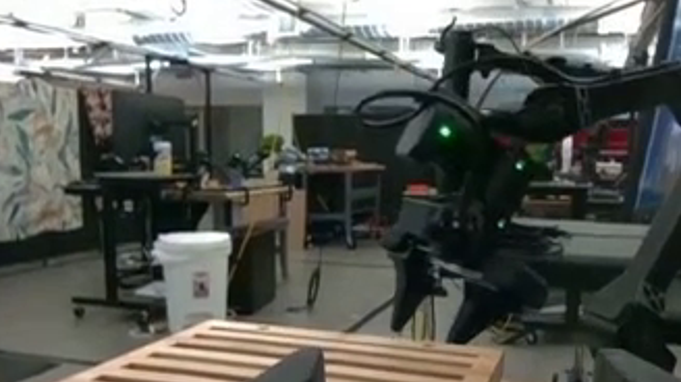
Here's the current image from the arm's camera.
> Find the distance between the spot at pixel column 36, row 297 and the camera. In metres, please. Round it. Digits only.
5.0
> Please tell me the depth of the spot at pixel column 559, row 268 as seen from the camera. In metres, please. Round it. Digits only.
1.1
> how far away is the spot at pixel column 156, row 219 from the camera in this shot
In metres, please. Round it. Digits only.
4.8
> So how far away from us is the spot at pixel column 57, row 34 in this picture (metres)? Round it. Digits only.
5.7
> In this photo, does the spot at pixel column 142, row 162 lie less than 5.5 m from the point the shot was taken from?
yes
